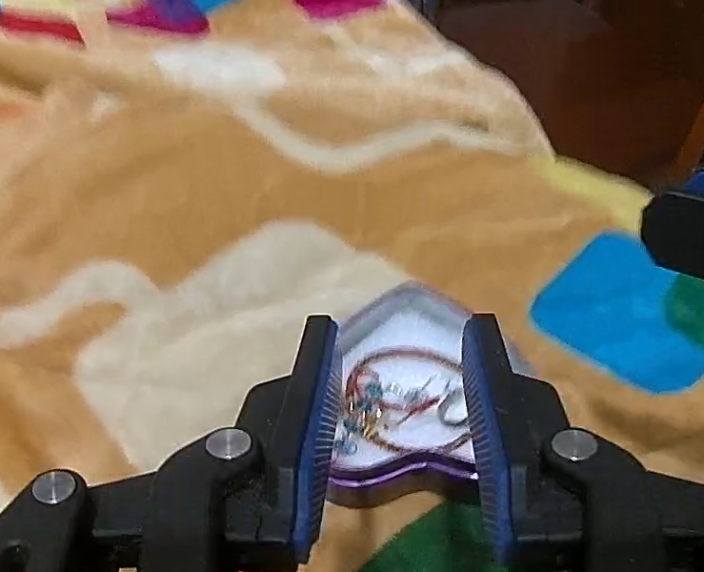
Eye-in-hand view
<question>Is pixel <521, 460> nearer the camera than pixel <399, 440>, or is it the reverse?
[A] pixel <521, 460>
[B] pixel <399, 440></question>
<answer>[A] pixel <521, 460></answer>
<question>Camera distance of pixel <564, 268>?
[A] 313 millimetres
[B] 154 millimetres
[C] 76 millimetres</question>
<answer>[A] 313 millimetres</answer>
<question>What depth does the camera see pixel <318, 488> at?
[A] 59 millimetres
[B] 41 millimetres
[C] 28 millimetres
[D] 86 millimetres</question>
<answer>[D] 86 millimetres</answer>
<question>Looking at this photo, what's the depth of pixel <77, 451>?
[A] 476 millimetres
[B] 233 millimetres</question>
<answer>[B] 233 millimetres</answer>
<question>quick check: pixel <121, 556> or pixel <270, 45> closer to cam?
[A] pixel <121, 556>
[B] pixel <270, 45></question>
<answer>[A] pixel <121, 556></answer>
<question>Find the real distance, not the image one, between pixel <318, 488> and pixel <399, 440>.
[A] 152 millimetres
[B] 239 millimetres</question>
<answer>[A] 152 millimetres</answer>
